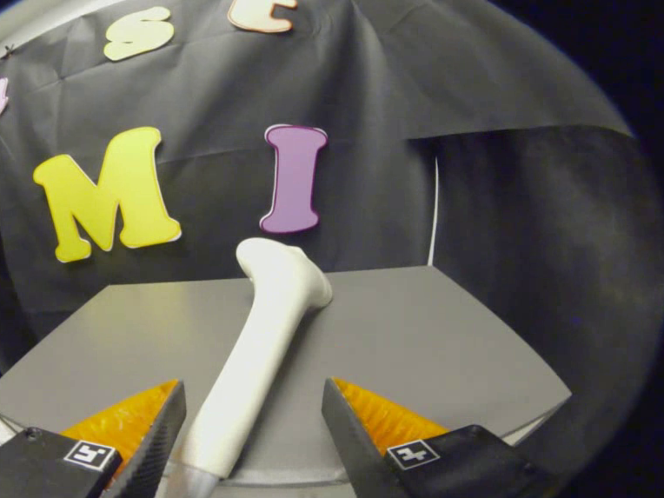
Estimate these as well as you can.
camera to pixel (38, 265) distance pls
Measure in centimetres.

42.1 cm

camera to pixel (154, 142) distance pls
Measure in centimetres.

47.8 cm

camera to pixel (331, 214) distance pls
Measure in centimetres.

63.4 cm

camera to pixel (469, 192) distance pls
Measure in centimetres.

51.4 cm

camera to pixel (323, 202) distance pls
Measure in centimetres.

62.4 cm

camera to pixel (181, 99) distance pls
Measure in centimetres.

46.9 cm

